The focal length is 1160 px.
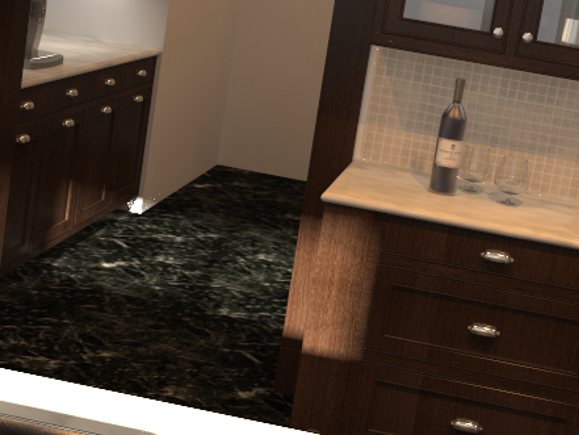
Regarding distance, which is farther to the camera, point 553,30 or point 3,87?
point 3,87

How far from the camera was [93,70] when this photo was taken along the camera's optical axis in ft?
17.4

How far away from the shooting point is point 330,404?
12.0 feet

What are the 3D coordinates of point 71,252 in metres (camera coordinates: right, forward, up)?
(-1.02, 5.59, -0.16)

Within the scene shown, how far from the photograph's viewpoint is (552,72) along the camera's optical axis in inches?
141

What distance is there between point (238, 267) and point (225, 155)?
7.43ft

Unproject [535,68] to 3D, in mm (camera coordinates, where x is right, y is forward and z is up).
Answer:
(777, 3601, 468)

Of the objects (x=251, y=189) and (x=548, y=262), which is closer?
(x=548, y=262)

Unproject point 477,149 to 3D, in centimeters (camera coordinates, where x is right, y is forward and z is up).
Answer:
(61, 374, 22)

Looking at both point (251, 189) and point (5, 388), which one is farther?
point (251, 189)

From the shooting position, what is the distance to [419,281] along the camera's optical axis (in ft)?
11.5

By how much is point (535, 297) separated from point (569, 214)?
0.37 m

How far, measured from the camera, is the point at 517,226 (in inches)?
134

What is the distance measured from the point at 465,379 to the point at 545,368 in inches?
9.6

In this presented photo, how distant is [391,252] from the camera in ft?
11.5

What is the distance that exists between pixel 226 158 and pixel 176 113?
1214 millimetres

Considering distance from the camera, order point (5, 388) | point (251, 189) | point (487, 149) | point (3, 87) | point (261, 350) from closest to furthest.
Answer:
point (5, 388) → point (487, 149) → point (3, 87) → point (261, 350) → point (251, 189)

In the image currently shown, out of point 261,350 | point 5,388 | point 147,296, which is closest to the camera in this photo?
point 5,388

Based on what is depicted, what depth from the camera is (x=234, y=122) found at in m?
7.83

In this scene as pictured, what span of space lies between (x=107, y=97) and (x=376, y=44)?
223cm

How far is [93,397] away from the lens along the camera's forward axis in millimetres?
1882

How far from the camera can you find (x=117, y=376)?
428 centimetres

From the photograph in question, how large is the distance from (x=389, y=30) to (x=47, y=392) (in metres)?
2.11
